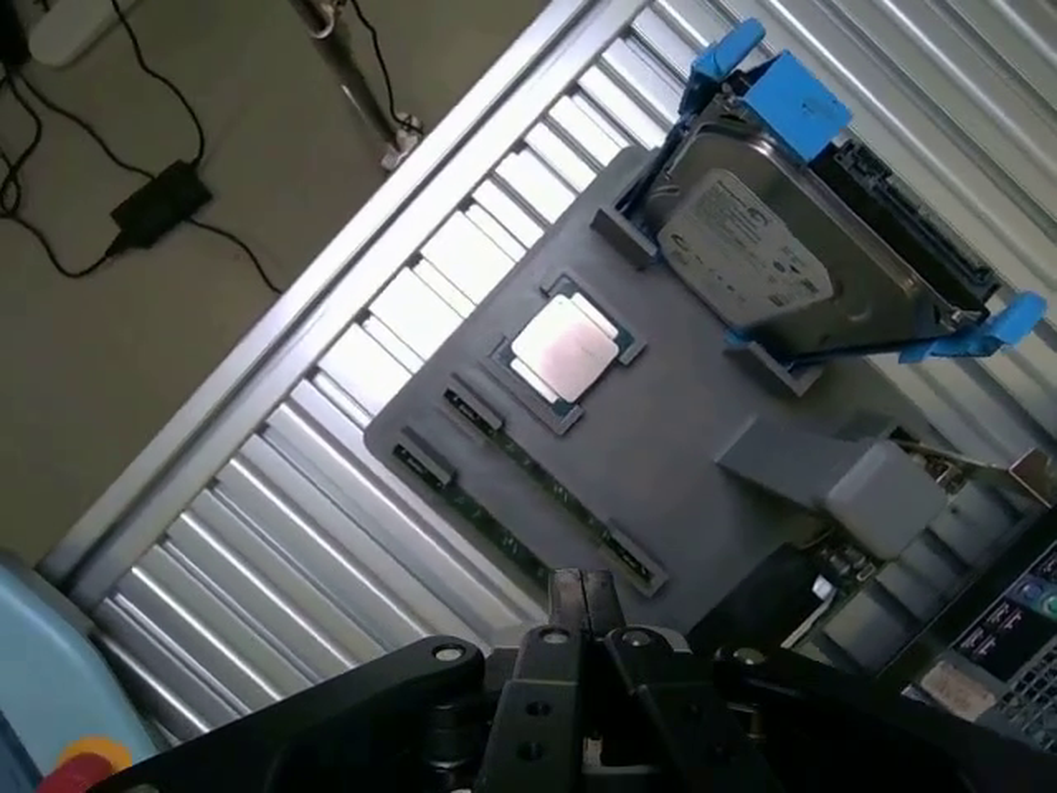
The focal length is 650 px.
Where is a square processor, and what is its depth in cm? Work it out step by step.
Location: (564, 351)
Endpoints: (530, 384), (600, 314)
Apparent size = √((600 - 530)² + (384 - 314)²) = 99 px
Real size ≈ 4.8 cm
Distance = focal length · real size / apparent size = 650 · 4.8 / 99 = 31.5 cm
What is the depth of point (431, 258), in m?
0.336
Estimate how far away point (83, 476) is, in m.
1.183
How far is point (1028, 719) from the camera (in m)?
0.267
